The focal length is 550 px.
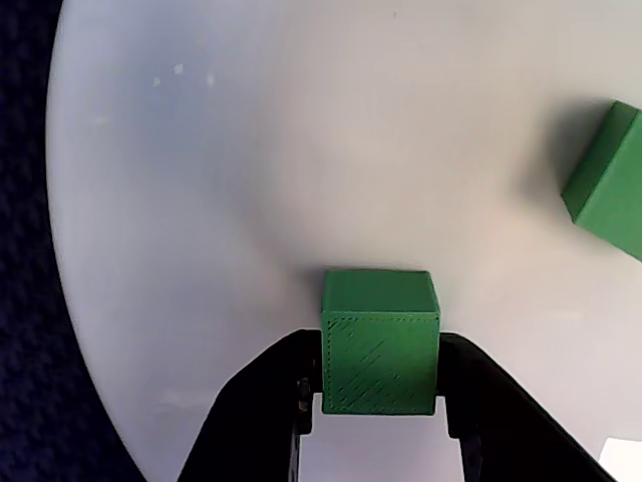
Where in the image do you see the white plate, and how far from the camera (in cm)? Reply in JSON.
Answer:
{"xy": [252, 151], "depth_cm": 10.3}

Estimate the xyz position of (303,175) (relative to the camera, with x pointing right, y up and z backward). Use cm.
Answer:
(-1.1, 1.2, -10.2)

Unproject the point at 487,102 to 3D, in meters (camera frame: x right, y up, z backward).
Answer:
(0.022, 0.023, -0.091)

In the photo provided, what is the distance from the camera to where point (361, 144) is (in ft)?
0.32

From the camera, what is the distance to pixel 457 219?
0.10 meters

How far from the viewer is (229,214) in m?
0.11

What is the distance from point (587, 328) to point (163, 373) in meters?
0.10

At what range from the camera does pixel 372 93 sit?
0.313 ft

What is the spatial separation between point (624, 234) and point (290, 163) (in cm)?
6.1

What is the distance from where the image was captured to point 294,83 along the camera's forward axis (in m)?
0.10

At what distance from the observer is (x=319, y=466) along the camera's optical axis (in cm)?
11.8

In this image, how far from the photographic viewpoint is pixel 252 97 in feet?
0.33

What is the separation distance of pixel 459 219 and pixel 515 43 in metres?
0.03

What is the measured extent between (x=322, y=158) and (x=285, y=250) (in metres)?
0.02

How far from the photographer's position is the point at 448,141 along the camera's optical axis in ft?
0.31
